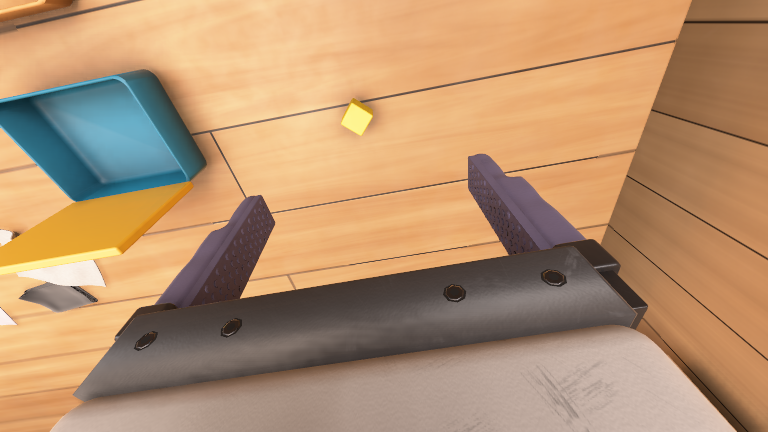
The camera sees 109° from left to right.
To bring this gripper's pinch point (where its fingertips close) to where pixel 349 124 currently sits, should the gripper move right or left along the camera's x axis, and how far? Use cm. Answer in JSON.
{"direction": "left", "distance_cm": 2.7}

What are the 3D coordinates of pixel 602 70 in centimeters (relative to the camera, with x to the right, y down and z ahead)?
(23.5, -15.6, 29.7)

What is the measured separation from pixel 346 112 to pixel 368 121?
0.080 feet

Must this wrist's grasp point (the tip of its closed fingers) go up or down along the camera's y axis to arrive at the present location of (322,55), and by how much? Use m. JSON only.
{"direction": "up", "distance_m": 0.147}

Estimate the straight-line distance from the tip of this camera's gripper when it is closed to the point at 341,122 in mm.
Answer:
167

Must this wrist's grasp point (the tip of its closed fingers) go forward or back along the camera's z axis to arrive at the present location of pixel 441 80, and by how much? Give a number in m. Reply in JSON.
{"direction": "forward", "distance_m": 0.143}

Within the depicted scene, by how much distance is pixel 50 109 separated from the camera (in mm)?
291

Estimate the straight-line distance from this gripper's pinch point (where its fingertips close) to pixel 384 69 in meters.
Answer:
0.194

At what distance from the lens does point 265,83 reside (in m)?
0.289

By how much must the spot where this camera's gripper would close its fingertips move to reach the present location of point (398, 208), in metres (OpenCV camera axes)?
(0.030, 0.003, 0.235)

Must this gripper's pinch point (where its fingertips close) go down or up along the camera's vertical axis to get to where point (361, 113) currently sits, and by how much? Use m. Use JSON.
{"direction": "up", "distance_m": 0.093}

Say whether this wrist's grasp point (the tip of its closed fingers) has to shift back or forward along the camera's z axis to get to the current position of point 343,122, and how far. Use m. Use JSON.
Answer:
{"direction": "forward", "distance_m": 0.138}

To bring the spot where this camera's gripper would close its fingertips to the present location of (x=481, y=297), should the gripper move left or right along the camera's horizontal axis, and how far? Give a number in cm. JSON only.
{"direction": "right", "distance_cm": 3.0}

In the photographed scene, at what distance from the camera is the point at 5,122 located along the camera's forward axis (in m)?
0.262

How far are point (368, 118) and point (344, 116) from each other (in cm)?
2.5

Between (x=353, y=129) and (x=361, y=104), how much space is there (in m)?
0.028

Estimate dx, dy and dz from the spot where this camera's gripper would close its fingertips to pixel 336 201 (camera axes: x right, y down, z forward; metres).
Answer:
(-0.055, -0.006, 0.224)

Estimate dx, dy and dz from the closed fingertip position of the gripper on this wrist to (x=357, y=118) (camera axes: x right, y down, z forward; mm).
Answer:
(-18, -88, 137)

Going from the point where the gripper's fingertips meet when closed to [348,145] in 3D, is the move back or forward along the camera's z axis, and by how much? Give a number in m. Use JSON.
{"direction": "forward", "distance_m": 0.180}

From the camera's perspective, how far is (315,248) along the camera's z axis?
16.62 inches
